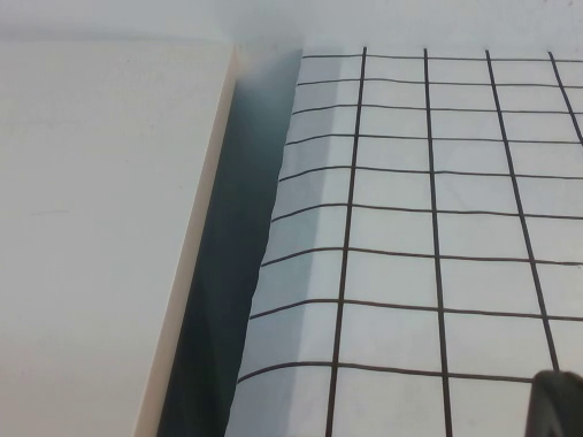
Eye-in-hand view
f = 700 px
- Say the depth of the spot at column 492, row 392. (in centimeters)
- 33.8 centimeters.
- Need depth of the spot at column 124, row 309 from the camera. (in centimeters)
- 36.6 centimeters.
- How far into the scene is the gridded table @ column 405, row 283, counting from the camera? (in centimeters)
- 39.4 centimeters.
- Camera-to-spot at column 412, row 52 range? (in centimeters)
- 60.9 centimeters.
